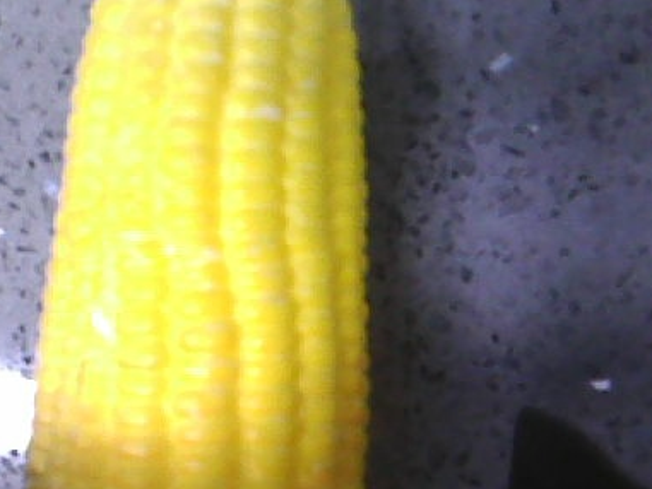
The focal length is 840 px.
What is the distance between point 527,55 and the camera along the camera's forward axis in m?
0.15

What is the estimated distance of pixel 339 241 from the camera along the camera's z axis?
0.11 meters

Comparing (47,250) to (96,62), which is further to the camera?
(47,250)

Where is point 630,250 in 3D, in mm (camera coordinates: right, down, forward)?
(49, 1, 145)

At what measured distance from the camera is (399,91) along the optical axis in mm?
147

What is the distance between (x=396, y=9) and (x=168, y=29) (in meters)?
0.05

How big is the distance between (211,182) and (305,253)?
15 millimetres

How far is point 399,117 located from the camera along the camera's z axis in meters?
0.15

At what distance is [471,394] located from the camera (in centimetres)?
14.5

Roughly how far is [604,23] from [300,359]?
0.08 metres

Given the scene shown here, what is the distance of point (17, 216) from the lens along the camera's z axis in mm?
149

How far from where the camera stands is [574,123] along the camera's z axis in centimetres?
14.6

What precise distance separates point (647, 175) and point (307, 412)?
0.07 meters

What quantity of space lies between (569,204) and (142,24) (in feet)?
0.25

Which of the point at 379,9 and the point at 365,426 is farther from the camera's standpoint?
the point at 379,9

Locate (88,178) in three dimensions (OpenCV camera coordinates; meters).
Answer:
(-0.032, -0.009, 0.110)

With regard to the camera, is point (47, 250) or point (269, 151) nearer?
point (269, 151)

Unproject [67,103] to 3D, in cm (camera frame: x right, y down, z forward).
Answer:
(-4.6, -2.5, 14.9)

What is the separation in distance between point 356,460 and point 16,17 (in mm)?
99

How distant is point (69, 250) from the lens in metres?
0.11

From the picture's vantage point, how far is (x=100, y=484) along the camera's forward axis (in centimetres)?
10.2
